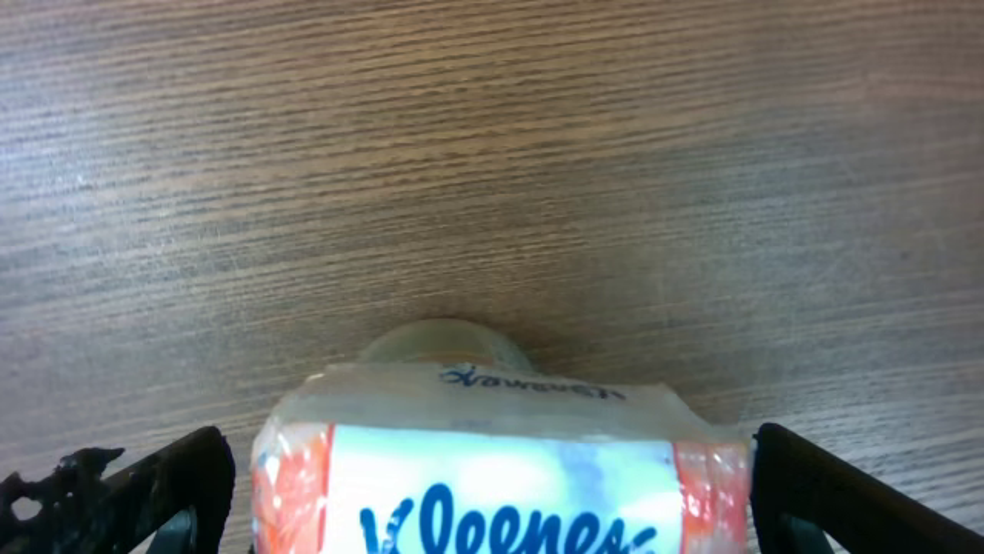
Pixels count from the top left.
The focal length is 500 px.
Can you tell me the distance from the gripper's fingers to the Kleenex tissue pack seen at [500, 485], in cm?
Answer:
4 centimetres
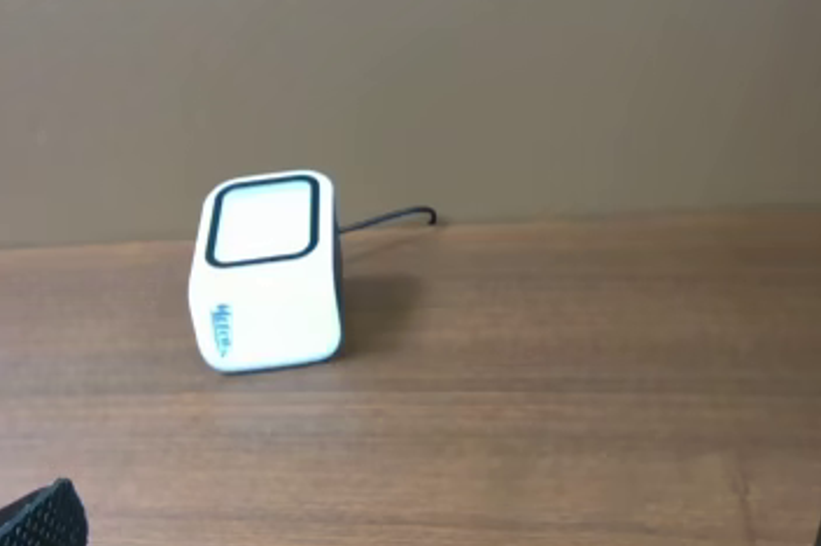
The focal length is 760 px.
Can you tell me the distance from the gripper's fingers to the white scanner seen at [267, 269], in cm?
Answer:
38 centimetres
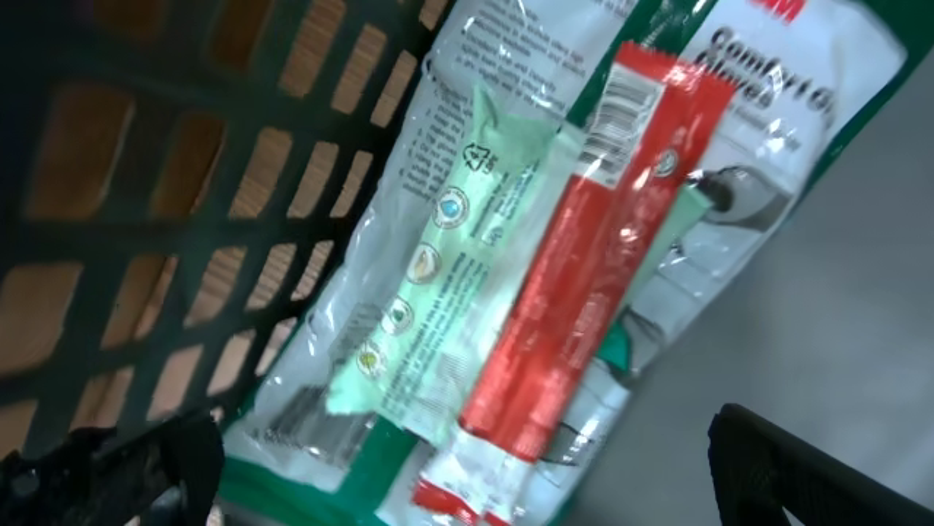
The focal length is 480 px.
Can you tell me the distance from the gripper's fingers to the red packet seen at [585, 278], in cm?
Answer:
6 centimetres
